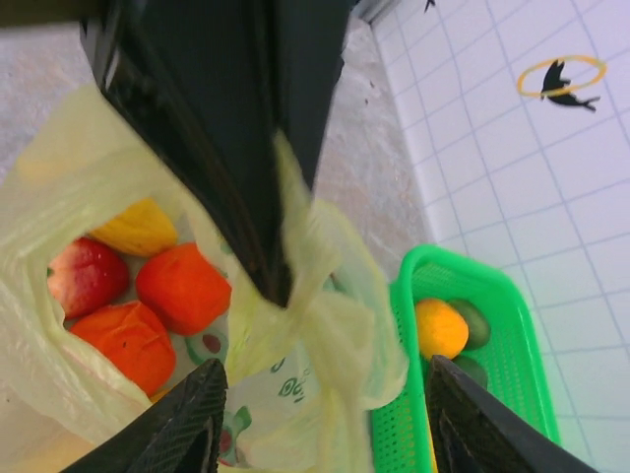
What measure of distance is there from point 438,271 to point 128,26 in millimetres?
445

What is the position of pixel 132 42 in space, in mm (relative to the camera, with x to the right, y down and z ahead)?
(-33, -34, 67)

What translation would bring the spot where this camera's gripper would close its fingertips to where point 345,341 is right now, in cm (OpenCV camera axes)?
(0.5, -0.7, 0.7)

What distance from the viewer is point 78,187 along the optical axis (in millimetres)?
137

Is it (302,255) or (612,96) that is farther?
(612,96)

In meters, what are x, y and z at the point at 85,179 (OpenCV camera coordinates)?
(-0.085, -0.021, 0.139)

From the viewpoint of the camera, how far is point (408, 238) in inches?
22.99

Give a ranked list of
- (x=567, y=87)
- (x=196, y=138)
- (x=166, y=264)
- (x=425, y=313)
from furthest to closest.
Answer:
1. (x=567, y=87)
2. (x=425, y=313)
3. (x=166, y=264)
4. (x=196, y=138)

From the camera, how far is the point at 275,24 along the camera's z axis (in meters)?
0.073

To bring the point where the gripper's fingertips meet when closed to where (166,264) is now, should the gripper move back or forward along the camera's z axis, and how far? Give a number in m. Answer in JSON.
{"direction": "forward", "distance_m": 0.187}

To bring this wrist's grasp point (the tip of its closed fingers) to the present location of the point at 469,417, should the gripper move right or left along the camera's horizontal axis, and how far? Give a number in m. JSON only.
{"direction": "right", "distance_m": 0.025}

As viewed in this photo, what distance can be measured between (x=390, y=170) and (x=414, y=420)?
0.388 meters

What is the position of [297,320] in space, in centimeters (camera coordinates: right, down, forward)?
(-0.6, 2.2, 10.4)

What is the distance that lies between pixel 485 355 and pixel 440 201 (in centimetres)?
25.5

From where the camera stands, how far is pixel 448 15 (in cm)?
65.9

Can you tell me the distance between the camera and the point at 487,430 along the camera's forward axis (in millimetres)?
62

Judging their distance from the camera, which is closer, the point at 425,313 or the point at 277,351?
the point at 277,351

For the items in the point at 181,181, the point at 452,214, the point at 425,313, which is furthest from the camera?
the point at 452,214

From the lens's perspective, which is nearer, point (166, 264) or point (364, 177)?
point (166, 264)

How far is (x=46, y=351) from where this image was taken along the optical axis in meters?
0.121

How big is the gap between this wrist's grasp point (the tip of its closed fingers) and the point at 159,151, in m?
0.074

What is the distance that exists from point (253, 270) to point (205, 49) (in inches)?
2.16

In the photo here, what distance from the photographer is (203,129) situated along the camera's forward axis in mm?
72

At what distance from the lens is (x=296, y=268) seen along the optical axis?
0.320 ft

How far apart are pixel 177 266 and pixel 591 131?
0.523 meters

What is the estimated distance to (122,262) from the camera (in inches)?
11.56

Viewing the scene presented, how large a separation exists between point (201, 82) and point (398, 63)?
0.758 metres
